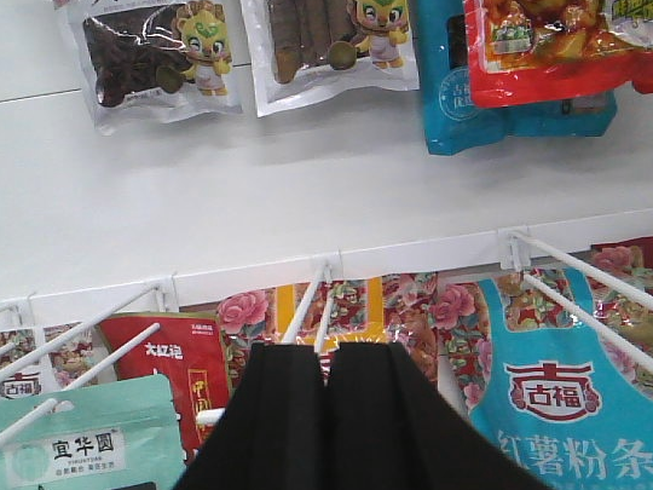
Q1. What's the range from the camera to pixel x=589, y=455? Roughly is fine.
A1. approximately 47 centimetres

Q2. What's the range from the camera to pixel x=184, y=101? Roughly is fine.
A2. approximately 50 centimetres

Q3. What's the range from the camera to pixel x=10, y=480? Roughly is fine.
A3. approximately 36 centimetres

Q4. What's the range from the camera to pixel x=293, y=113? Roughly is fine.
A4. approximately 54 centimetres

